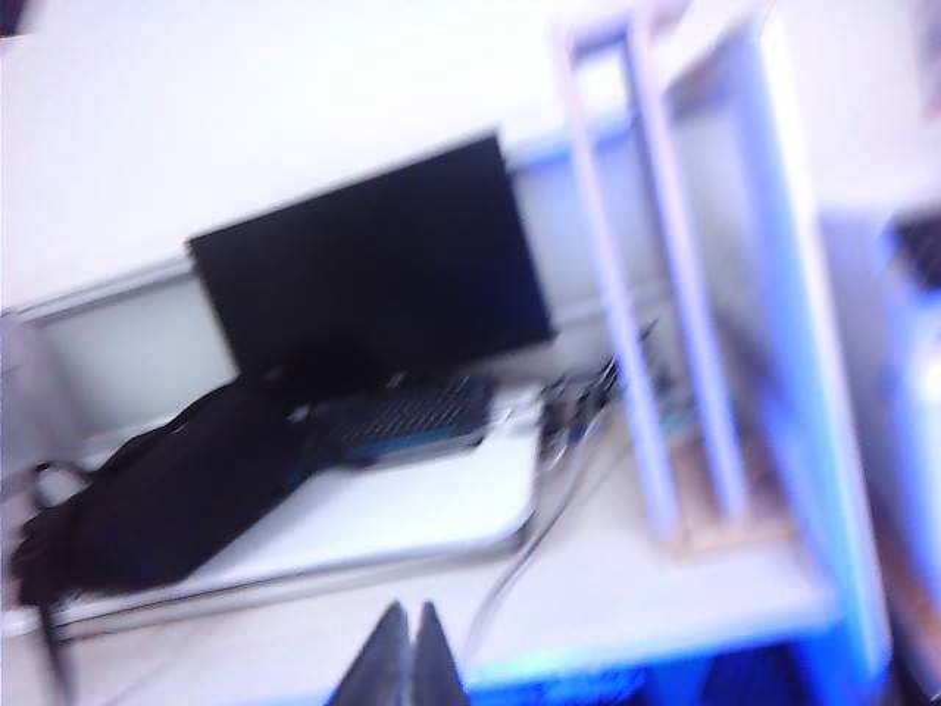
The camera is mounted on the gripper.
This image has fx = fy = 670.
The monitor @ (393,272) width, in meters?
roughly 0.299m
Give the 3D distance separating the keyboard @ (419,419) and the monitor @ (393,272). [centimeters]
roughly 23.2cm
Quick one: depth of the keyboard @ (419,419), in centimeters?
roughly 103.2cm
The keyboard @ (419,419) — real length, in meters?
roughly 0.258m
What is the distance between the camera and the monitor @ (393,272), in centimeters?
roughly 104.0cm
